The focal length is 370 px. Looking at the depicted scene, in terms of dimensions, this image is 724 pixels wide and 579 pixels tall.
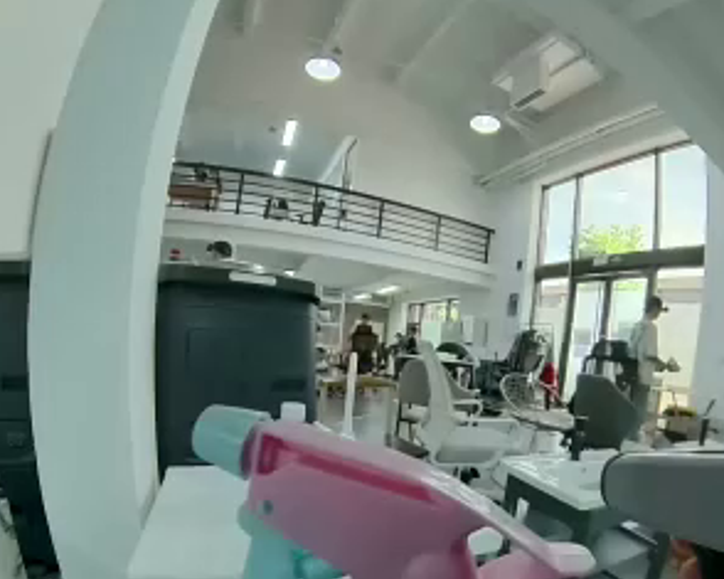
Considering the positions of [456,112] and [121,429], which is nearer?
[121,429]

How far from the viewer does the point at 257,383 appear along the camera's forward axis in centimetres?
109.1

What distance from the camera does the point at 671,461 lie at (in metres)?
0.09

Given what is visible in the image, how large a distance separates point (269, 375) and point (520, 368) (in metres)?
5.48

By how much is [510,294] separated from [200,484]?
277.86 inches

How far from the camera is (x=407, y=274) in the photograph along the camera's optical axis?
7335mm

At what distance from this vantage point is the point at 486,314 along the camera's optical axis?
7.53 metres

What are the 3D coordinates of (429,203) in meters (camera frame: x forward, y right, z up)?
(7.308, 1.249, 1.674)

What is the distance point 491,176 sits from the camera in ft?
24.30

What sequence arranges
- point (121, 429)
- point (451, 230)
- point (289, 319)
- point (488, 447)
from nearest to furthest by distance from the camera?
1. point (121, 429)
2. point (289, 319)
3. point (488, 447)
4. point (451, 230)

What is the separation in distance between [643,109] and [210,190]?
647.9 centimetres

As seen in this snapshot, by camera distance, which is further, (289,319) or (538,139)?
(538,139)

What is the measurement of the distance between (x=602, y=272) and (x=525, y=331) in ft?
5.38

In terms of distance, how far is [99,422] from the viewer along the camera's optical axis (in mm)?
653

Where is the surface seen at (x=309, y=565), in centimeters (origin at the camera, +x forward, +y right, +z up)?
(7.6, -1.6, -6.7)

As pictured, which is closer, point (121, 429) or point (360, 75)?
point (121, 429)

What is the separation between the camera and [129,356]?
2.267 feet

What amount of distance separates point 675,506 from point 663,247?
6219 mm

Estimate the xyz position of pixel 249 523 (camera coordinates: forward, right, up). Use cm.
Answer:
(8.1, -3.1, -5.7)

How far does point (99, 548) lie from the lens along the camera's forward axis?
0.60m

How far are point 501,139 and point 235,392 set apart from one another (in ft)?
26.03

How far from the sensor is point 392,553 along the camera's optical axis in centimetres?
6.5

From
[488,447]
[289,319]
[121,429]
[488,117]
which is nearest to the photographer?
[121,429]
